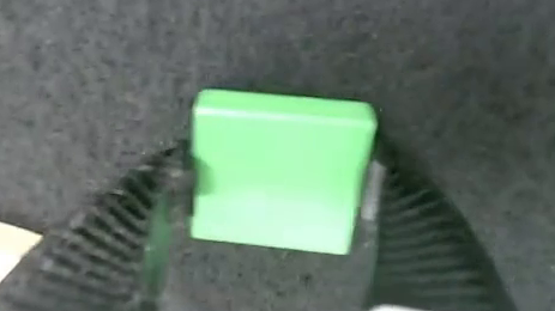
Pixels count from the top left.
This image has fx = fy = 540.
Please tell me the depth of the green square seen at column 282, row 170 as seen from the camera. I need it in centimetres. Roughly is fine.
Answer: That's 11 centimetres.
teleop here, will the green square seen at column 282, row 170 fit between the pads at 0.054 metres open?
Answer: Yes
